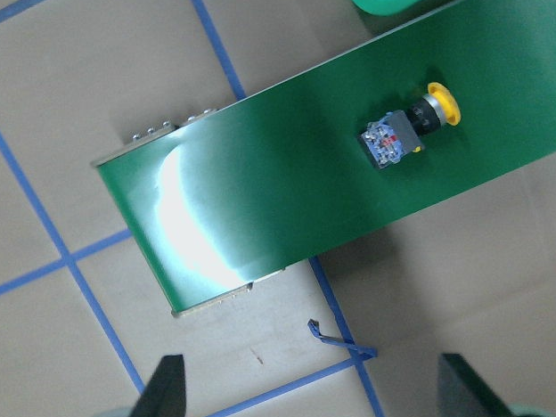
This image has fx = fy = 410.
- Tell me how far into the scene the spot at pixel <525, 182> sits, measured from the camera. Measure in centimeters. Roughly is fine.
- Roughly 44 centimeters from the viewpoint.
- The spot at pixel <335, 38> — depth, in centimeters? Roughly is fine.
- 40 centimeters, roughly.
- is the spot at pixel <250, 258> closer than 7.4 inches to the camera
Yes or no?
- No
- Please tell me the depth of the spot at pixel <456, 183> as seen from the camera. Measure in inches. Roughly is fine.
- It's 14 inches away.
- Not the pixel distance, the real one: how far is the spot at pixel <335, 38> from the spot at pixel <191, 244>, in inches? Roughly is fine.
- Around 10 inches, point to point.
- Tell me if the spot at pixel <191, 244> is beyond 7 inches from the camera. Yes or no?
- Yes
